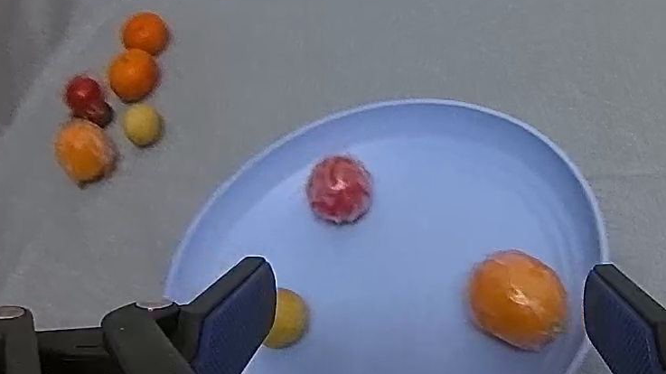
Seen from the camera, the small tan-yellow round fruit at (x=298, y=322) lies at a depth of 279 mm.
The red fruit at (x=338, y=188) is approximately 32 mm in width.
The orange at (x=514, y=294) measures 41 mm across.
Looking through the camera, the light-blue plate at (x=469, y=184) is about 319 mm away.
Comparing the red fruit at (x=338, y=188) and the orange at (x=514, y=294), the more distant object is the red fruit.
